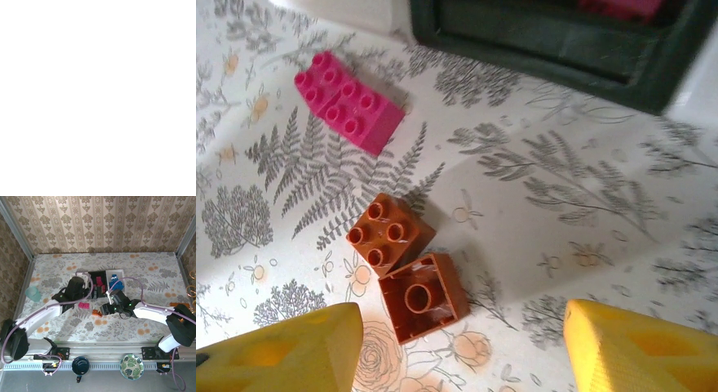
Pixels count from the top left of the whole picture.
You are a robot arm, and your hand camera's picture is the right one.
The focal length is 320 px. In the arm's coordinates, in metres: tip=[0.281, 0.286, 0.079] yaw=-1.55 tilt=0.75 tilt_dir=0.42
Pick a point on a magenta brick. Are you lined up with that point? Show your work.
Magenta brick: pixel (348, 102)
Spot straight below the gripper: (507, 299)
Offset right in the picture ≈ -0.080 m
Offset up in the picture ≈ 0.109 m
Picture right, in the arm's axes = (cos(yaw), sin(yaw)) = (cos(-1.55), sin(-1.55)) = (0.021, -1.000)
Picture up, in the arm's axes = (-sin(yaw), cos(yaw)) = (1.000, 0.021)
Move = offset right × picture right + offset up × picture up = -0.080 × (0.021, -1.000) + 0.109 × (1.000, 0.021) = (0.107, 0.082) m
Goal = tip + move = (0.281, 0.286) + (0.107, 0.082) = (0.388, 0.368) m
Distance to move = √(0.107² + 0.082²) = 0.135 m
Lined up (within 0.02 m)? 0.135 ≥ 0.02, so no
